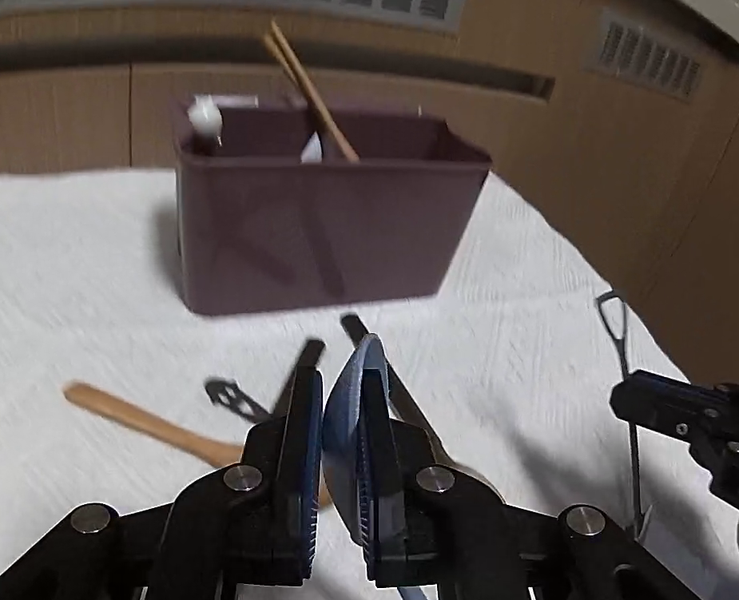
I want the one farther from the camera, the spot at 85,428 or the spot at 619,289. the spot at 619,289
Okay, the spot at 168,37 versus the spot at 135,364: which one's closer to the camera? the spot at 135,364
Depth to the spot at 733,187, please. Measure in cm. Round it. around 65 centimetres
Straight-line distance, the spot at 733,187 to the spot at 320,522? Measure in cm. Round it. around 82 centimetres
How far does the camera sit from the spot at 75,390? Measure in cm. Round it. around 22 centimetres
The spot at 75,390 is how far from the spot at 168,37? Measure in cm. Round it. around 28 centimetres
what depth is the spot at 320,522 at
Measure in cm. Round it. around 21 centimetres
In three-dimensional space, how far apart are the spot at 85,428 and the spot at 135,364? Measure in cm. Round it. around 5 centimetres
